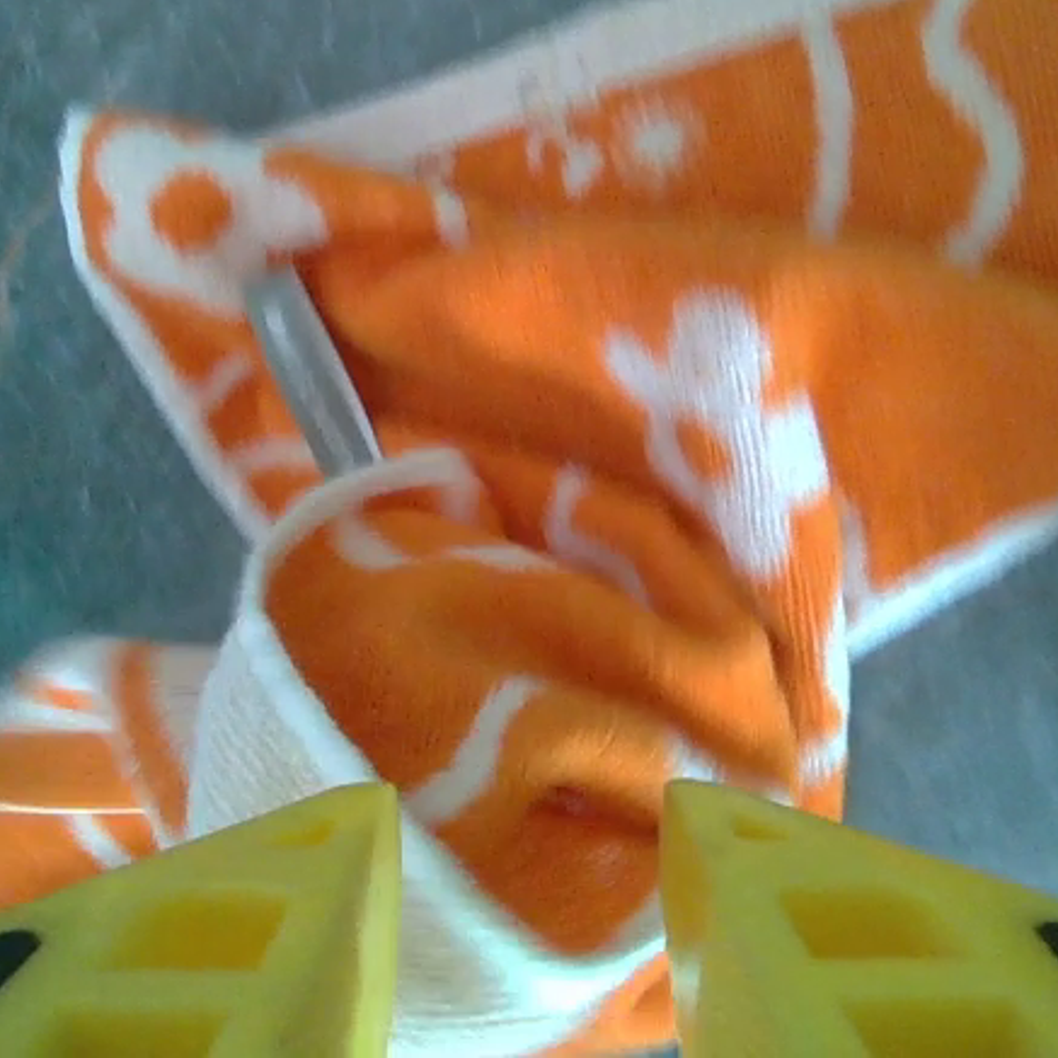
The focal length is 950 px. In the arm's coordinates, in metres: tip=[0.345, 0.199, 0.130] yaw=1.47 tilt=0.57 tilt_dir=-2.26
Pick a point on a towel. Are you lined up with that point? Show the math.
Towel: at (713, 405)
Going straight down, the gripper lands at: (749, 613)
Gap right in the image ≈ -0.008 m
Gap up in the image ≈ 0.035 m
Image right, in the arm's axes = (cos(yaw), sin(yaw)) = (cos(1.47), sin(1.47)) = (0.101, 0.995)
Image up, in the arm's axes = (-sin(yaw), cos(yaw)) = (-0.995, 0.101)
Move = gap right · image right + gap up · image up = -0.008 · (0.101, 0.995) + 0.035 · (-0.995, 0.101) = (-0.036, -0.004) m
Goal = tip + move = (0.345, 0.199) + (-0.036, -0.004) = (0.309, 0.195) m
Distance to move = √((-0.036)² + (-0.004)²) = 0.036 m
Lined up (within 0.02 m)? 0.036 ≥ 0.02, so no
